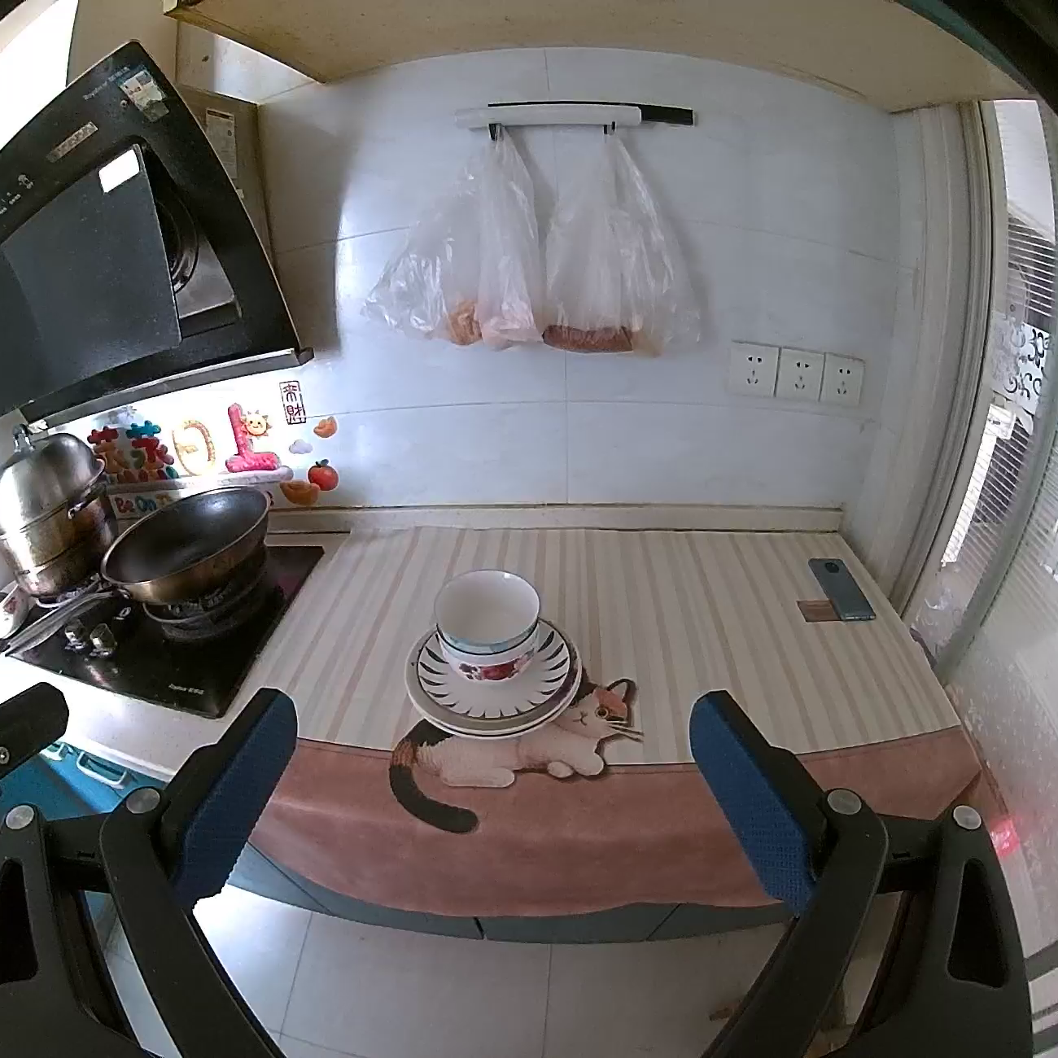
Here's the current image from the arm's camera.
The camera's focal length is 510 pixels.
The bowl near (487,611) width (cm)? Just the number. 10.7
In this picture, how far from the camera is the bowl near (487,611) (cm)? Just the number. 50.9
How do the wok near (185,548) and the white deep plate near (461,706) compare, which is closer to the camera? white deep plate
